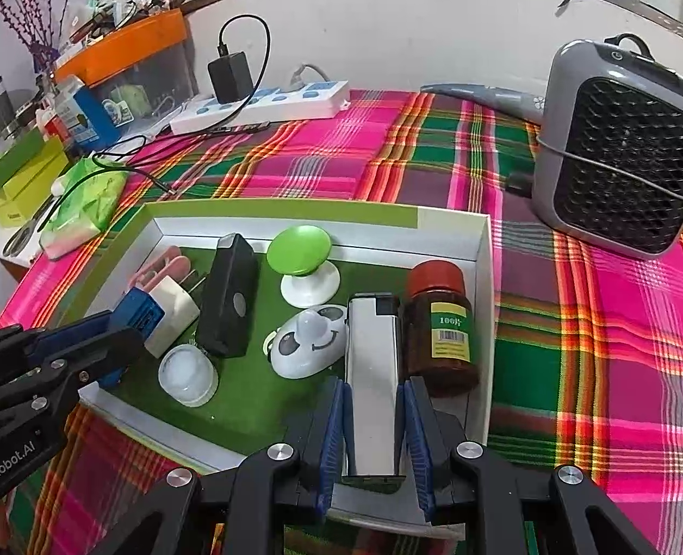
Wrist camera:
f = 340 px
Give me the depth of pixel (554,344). 14.2 cm
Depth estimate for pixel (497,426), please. 12.3 cm
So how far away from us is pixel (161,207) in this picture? 21.9 cm
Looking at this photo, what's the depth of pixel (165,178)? 32.6 cm
